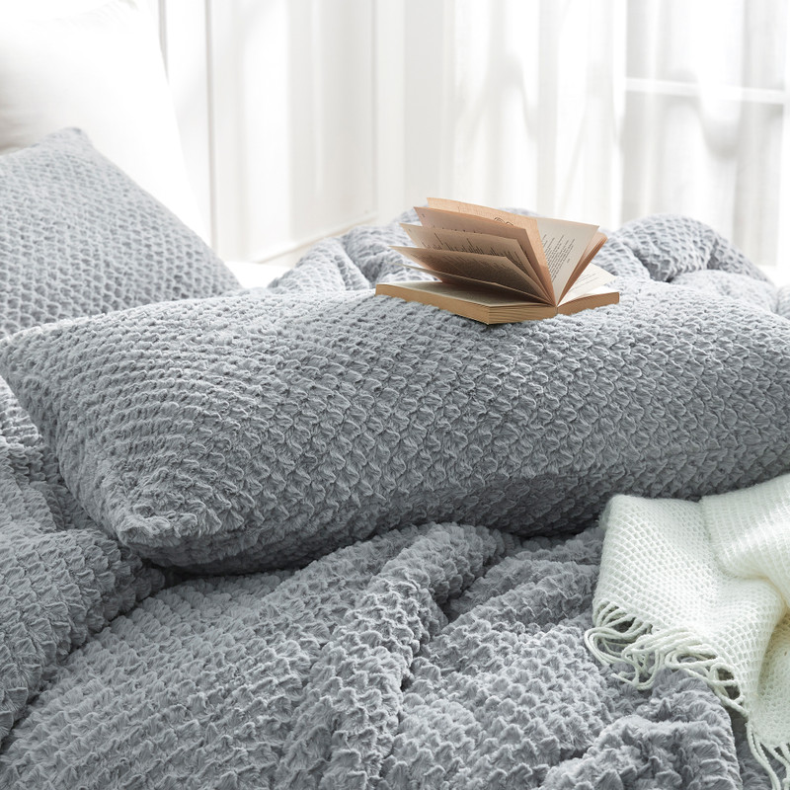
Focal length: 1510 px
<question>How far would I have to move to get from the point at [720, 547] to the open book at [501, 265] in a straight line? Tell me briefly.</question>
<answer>About 0.294 m.</answer>
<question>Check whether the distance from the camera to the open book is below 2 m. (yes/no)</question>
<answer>Yes.</answer>
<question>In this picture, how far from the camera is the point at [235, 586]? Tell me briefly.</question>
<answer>It's about 1.141 m away.</answer>
